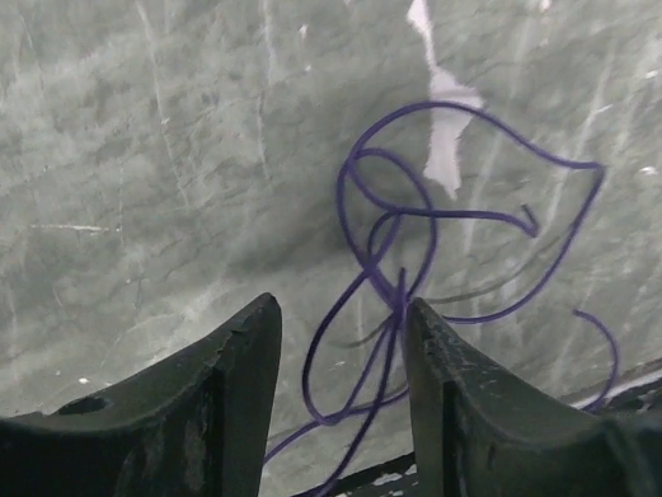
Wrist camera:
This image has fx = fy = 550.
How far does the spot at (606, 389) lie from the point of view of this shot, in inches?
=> That's 8.8 inches.
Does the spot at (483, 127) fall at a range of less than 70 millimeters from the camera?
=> no
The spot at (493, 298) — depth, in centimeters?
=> 18.9 centimeters, roughly.
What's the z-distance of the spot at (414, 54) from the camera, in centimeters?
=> It's roughly 14.5 centimeters from the lens.
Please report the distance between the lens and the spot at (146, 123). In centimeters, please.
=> 14.1 centimeters, roughly.
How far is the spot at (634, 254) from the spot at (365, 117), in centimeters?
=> approx 11.6 centimeters
